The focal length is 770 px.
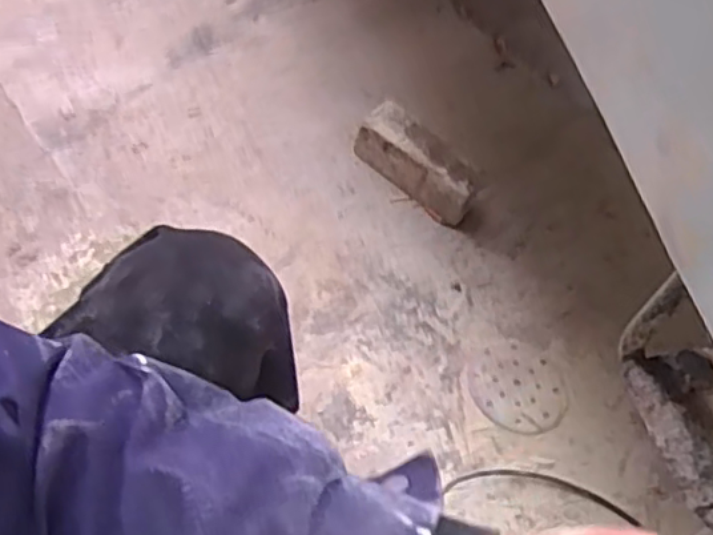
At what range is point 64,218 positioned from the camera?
116.6cm

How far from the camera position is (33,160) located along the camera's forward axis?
117.8 centimetres

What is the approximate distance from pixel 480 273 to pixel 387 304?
0.18 meters

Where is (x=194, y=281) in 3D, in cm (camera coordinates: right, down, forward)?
(-10.2, 0.9, 48.6)

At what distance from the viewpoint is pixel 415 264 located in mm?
1201

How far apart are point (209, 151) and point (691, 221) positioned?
3.014 feet

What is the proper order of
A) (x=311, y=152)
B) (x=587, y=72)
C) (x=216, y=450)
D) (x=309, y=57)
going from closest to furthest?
(x=216, y=450) < (x=587, y=72) < (x=311, y=152) < (x=309, y=57)

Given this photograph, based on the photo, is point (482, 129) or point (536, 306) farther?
point (482, 129)

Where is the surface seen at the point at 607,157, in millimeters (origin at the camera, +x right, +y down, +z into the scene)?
(439, -192, 1364)

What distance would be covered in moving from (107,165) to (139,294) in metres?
0.81

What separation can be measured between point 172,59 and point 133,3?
193 mm

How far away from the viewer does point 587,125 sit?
1.41 metres

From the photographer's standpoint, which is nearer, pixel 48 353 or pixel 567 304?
pixel 48 353

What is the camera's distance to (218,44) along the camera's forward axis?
142.3cm

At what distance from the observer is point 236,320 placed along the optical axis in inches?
19.28

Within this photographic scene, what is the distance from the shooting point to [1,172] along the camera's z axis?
1.16 meters

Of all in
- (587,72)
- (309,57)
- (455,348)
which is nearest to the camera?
(587,72)

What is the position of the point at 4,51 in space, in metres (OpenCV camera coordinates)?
(-0.627, -0.385, 1.362)

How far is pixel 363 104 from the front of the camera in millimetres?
1391

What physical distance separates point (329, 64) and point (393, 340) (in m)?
0.59

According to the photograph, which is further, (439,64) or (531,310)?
(439,64)

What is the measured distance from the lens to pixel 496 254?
125.4cm

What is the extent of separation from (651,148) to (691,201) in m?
0.05
